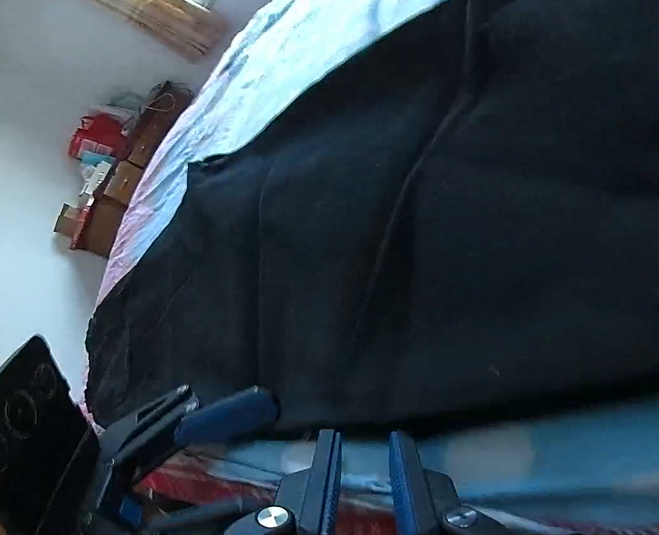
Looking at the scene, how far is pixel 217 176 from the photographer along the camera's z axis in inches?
11.21

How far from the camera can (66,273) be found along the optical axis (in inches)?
81.23

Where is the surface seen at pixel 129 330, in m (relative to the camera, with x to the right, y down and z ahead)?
(-0.206, 0.056, 0.360)

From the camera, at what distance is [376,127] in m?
0.171

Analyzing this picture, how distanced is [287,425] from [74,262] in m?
2.538

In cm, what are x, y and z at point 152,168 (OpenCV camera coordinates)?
(-38.6, -23.0, 78.3)

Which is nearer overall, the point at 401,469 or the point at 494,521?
the point at 494,521

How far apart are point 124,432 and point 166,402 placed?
3.1 cm

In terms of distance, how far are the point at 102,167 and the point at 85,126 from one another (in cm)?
54.5

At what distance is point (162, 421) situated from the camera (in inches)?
6.88

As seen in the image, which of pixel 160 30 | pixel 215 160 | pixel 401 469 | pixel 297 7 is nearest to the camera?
pixel 401 469

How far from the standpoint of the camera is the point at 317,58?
0.941 feet

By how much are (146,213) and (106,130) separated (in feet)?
7.414

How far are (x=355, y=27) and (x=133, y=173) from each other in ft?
6.885

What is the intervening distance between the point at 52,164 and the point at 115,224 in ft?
2.974

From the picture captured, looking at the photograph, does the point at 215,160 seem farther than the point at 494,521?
Yes

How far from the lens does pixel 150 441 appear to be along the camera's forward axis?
167 mm

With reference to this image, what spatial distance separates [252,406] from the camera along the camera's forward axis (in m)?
0.164

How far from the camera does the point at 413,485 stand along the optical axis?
0.081 m

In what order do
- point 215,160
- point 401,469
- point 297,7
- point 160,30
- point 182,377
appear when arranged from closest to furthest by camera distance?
1. point 401,469
2. point 182,377
3. point 215,160
4. point 297,7
5. point 160,30

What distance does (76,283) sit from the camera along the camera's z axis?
208.9 cm

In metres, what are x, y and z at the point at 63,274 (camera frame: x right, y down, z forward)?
(-1.664, -0.035, 2.046)

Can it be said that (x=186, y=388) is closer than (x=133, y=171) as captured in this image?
Yes
